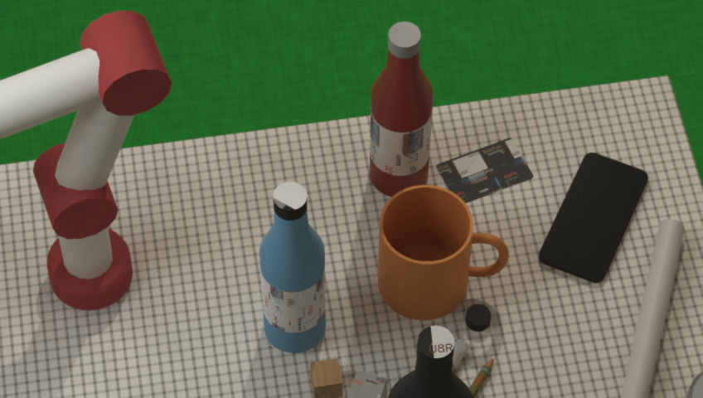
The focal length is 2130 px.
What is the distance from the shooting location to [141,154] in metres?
2.175

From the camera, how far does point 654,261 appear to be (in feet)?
6.832

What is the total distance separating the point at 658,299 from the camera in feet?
6.738

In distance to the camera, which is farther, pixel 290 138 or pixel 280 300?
pixel 290 138

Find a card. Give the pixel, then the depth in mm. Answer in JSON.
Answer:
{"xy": [485, 171], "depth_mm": 2164}

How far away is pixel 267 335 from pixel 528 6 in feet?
4.380

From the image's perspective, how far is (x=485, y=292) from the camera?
208.7 centimetres

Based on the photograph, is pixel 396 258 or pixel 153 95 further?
pixel 396 258

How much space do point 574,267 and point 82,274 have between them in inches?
18.94

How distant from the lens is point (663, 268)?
2.073 metres

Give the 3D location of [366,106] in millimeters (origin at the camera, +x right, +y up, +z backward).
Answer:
(22, 137, -3161)

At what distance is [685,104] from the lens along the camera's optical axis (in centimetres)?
316.5

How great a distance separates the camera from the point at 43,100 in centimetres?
181.2

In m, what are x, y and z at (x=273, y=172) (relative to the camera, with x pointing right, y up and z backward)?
(-0.080, 0.027, -2.163)

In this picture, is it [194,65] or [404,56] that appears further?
[194,65]

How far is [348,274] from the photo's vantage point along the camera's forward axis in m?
2.098

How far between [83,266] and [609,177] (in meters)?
0.538

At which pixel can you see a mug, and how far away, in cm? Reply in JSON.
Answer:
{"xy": [429, 237], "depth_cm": 210.2}

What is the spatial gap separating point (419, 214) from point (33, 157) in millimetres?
1172
